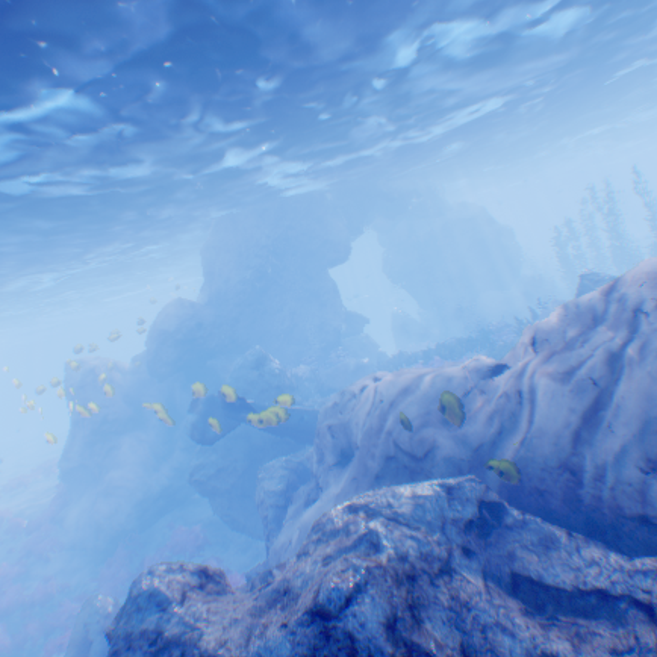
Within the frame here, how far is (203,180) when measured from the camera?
65.9 ft

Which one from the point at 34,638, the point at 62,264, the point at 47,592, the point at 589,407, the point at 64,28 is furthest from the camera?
the point at 62,264

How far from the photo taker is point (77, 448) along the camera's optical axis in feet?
79.5

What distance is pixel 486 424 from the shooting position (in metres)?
8.91

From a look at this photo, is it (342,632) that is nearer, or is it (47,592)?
(342,632)

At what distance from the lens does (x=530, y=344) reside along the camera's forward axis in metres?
9.12

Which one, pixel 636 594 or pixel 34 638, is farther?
pixel 34 638

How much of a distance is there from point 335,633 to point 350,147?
20.7 meters

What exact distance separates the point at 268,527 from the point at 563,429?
9.46 m

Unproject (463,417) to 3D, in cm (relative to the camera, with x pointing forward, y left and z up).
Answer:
(934, -243, -158)

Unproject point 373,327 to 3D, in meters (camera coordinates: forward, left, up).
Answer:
(60.88, -5.25, 0.35)

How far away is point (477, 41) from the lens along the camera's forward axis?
48.8 ft

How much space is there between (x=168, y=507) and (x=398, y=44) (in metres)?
20.7

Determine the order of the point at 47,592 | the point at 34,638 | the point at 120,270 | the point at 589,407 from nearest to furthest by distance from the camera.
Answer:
the point at 589,407 < the point at 34,638 < the point at 47,592 < the point at 120,270

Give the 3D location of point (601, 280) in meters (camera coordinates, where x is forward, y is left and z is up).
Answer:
(16.72, -8.84, 1.65)

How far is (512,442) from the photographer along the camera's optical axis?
8229mm

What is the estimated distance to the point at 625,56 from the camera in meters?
21.7

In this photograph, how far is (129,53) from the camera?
31.3 ft

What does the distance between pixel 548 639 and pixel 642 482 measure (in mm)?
2283

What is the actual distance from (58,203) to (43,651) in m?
15.2

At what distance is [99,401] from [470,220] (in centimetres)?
2984

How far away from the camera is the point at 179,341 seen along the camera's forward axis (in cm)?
2472

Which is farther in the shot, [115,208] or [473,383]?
[115,208]
